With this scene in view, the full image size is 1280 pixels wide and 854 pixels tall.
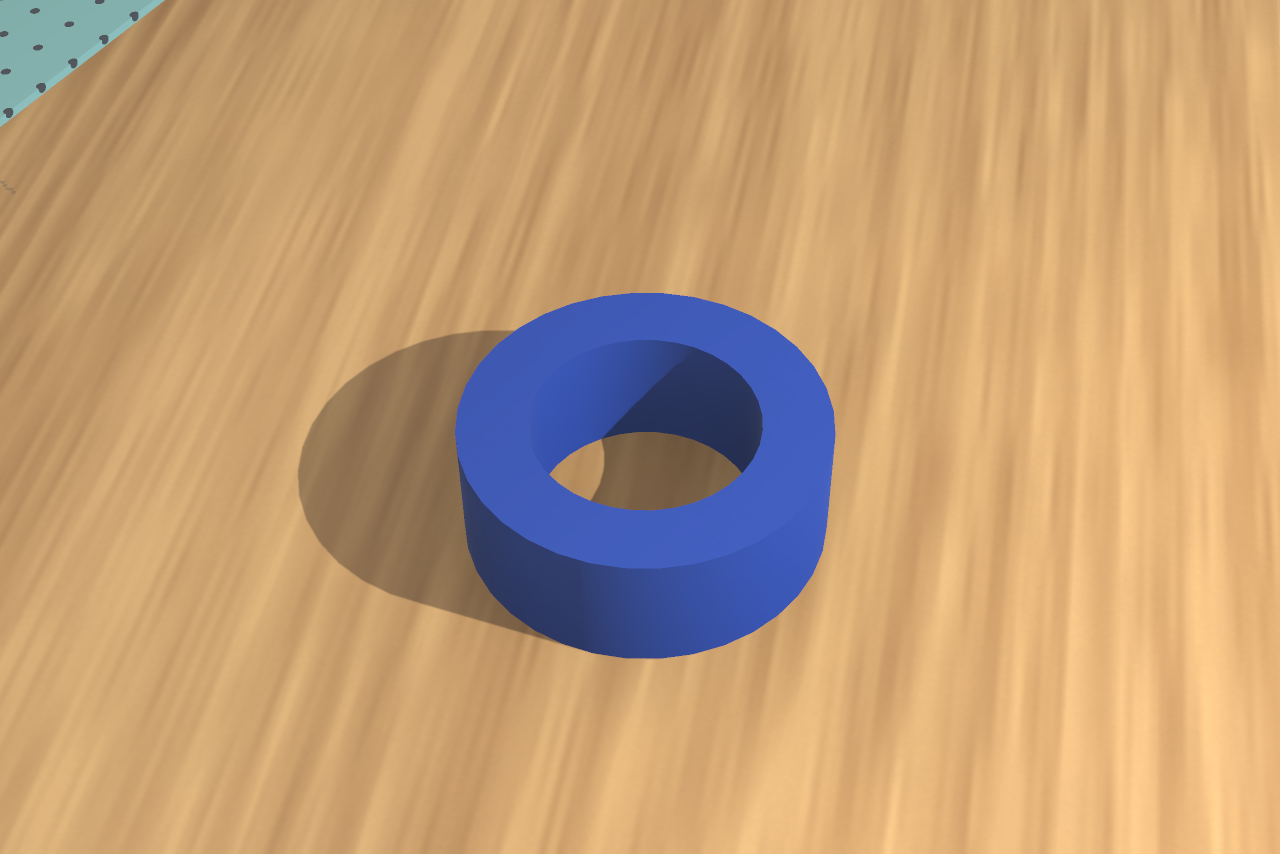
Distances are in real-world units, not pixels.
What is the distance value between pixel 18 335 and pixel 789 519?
0.427ft

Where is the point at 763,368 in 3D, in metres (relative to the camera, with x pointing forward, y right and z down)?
(0.276, 0.017, -0.008)

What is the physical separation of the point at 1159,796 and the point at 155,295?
0.560 ft

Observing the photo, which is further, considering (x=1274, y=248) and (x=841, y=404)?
(x=1274, y=248)

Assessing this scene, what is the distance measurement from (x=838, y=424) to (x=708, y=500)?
0.139 ft

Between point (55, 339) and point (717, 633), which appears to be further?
point (55, 339)

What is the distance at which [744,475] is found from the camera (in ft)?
0.862

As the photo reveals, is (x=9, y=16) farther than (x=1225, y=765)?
Yes

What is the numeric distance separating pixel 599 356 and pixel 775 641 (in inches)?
1.88

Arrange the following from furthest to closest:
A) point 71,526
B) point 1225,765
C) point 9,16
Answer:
1. point 9,16
2. point 71,526
3. point 1225,765

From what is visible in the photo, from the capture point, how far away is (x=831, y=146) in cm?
34.0

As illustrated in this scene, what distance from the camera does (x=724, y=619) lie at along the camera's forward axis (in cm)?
26.3

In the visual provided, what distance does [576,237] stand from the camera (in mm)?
325

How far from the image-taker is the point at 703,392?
285 millimetres

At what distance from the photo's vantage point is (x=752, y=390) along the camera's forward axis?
274 millimetres

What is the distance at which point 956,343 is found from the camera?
0.307 m

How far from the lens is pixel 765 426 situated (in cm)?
26.9

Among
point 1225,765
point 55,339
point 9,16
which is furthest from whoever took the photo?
point 9,16

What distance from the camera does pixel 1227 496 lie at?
0.935 ft

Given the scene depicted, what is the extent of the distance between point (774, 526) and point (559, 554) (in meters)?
0.028

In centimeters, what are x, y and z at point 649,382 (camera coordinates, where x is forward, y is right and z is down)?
(28.7, 0.1, -0.6)

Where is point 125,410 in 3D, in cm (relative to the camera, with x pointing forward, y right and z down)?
(29.8, -7.7, -0.2)

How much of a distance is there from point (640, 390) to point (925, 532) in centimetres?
4.6
